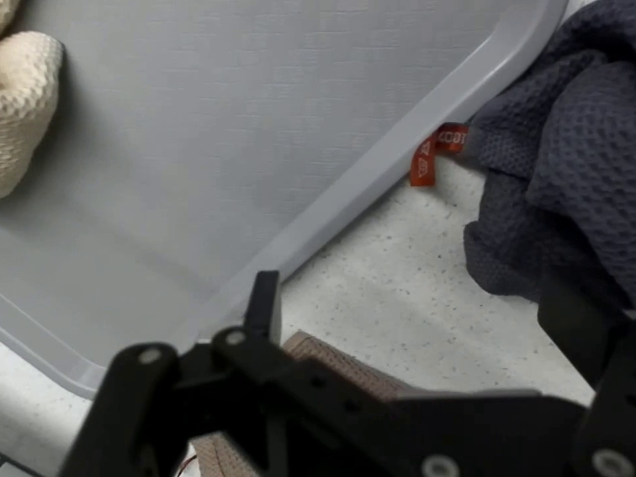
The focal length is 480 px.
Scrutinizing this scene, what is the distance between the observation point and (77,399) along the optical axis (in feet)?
1.266

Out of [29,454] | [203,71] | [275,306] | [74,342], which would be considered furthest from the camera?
[29,454]

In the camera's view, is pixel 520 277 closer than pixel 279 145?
Yes

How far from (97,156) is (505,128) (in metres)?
0.229

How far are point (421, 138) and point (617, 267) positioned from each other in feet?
0.339

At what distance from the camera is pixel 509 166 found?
23.2 cm

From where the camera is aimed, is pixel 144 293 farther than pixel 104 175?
Yes

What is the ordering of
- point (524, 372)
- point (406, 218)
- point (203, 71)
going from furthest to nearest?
1. point (524, 372)
2. point (406, 218)
3. point (203, 71)

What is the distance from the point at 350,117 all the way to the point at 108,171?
5.92 inches

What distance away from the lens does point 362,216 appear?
28.3cm

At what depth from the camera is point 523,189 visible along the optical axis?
236 mm

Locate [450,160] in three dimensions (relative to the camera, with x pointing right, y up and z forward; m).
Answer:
(0.072, 0.042, 0.261)

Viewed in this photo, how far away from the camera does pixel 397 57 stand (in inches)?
9.48

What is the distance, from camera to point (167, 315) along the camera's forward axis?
33.2cm

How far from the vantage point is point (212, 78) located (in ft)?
0.849

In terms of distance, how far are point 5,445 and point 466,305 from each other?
1.341 feet

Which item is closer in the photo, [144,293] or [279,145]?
[279,145]

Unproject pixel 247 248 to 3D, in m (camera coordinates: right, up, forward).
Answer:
(-0.044, -0.006, 0.301)

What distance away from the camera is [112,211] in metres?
0.304

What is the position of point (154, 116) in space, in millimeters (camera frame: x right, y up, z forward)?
(-92, 69, 273)

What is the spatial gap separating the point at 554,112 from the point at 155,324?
0.276 metres

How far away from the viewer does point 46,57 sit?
249mm

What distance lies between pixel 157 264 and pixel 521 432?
272 mm
